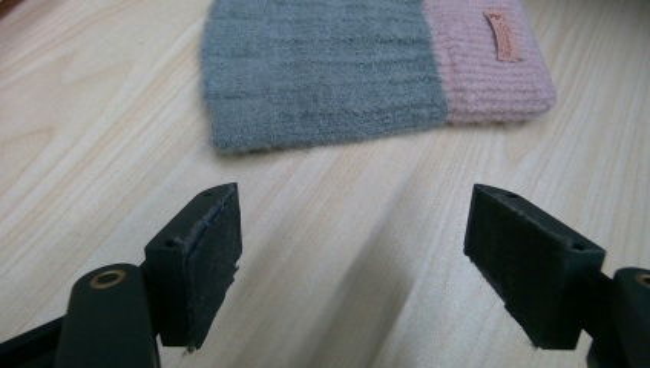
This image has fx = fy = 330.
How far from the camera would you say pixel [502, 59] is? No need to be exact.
Depth: 0.15 m.
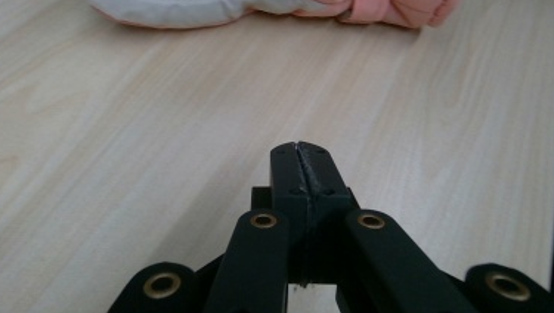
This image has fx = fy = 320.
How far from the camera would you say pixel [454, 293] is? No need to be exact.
Depth: 0.05 m.
